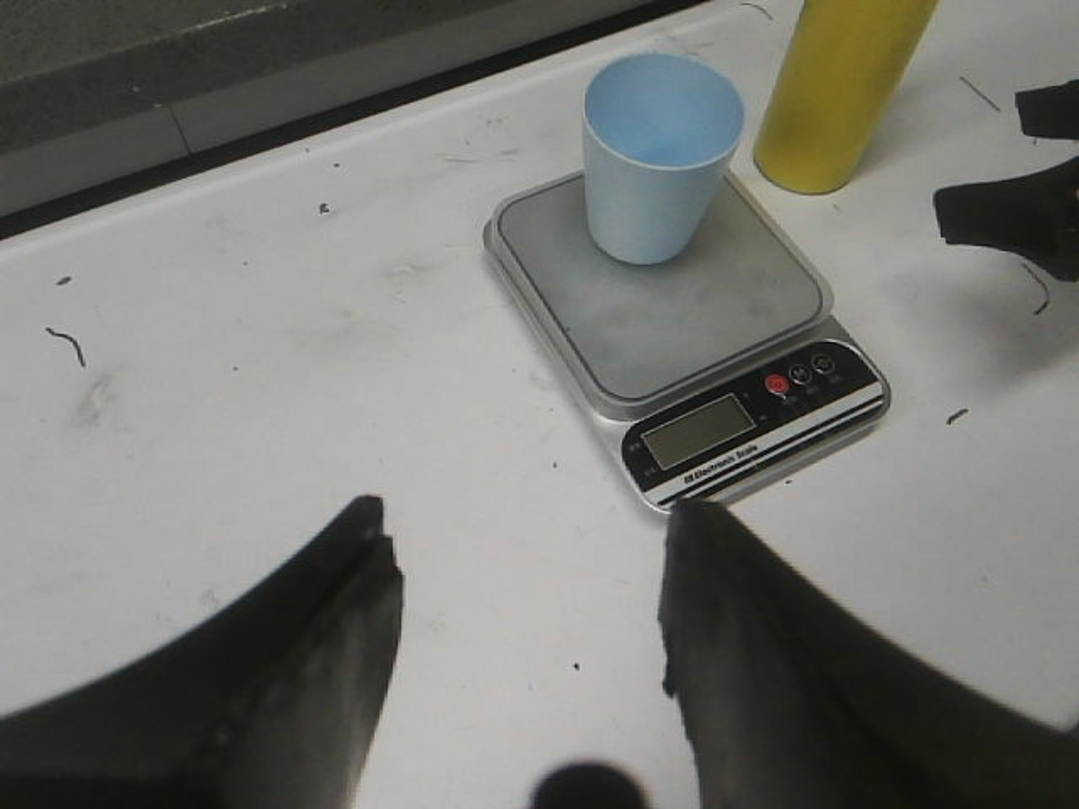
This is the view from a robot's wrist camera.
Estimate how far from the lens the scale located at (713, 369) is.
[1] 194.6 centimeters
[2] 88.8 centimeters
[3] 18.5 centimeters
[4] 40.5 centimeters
4

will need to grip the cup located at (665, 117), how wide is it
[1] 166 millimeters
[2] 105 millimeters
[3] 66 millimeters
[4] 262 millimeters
3

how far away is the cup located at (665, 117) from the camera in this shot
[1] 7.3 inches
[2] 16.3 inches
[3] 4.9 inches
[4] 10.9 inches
2

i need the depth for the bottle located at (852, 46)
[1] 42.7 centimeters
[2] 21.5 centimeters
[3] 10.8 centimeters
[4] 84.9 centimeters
1

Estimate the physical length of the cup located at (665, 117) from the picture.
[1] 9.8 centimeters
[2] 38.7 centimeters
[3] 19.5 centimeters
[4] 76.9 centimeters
1

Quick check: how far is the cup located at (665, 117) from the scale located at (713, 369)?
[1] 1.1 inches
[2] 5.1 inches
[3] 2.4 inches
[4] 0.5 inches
2

